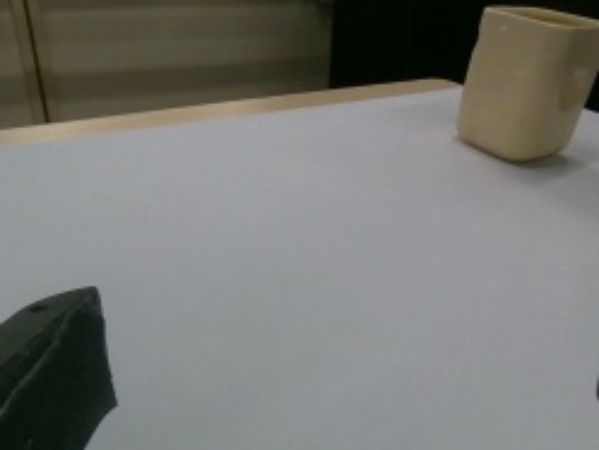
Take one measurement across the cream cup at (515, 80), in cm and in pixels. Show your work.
True span ≈ 9.9 cm
Edges: (467, 67), (586, 99)
Span in the image = √((586 - 467)² + (99 - 67)²) = 123 px
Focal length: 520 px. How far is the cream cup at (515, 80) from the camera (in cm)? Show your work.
Distance from the camera = focal length · true span / span in the image = 520 · 9.9 / 123 = 41.9 cm
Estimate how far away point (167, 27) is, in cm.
149.2
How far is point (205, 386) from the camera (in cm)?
20.7
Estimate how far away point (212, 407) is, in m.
0.20
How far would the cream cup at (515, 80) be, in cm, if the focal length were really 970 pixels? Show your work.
Distance from the camera = focal length · true span / span in the image = 970 · 9.9 / 123 = 78.1 cm
